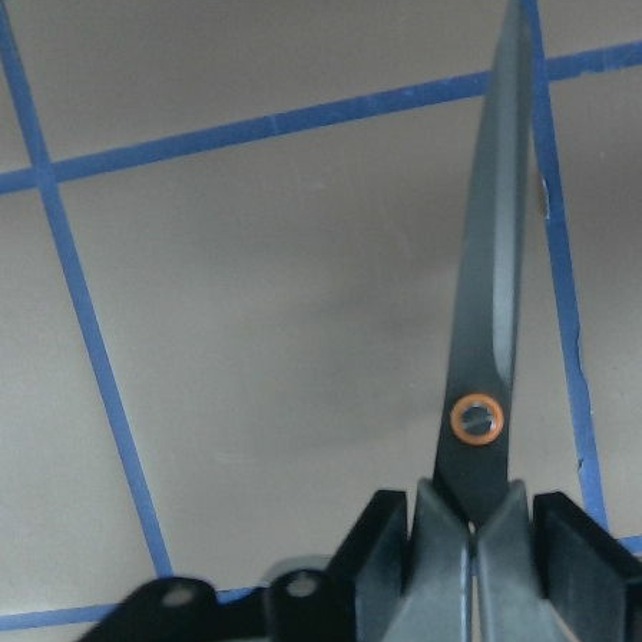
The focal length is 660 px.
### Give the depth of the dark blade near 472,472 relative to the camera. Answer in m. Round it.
About 0.14 m from the camera.

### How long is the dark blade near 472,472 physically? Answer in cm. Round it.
Estimated 11 cm.

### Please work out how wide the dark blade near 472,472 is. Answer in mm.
12 mm, roughly.

